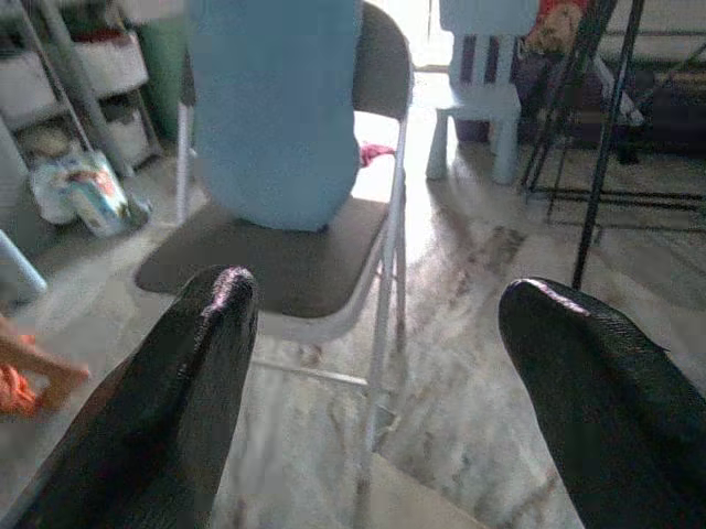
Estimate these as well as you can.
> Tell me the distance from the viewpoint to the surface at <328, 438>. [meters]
0.850m
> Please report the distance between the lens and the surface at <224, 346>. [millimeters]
76mm
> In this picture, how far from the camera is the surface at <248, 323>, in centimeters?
9.4cm
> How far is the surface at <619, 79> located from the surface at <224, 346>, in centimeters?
85.9cm
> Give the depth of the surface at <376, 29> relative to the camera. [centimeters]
65.4cm
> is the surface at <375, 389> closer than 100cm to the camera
Yes
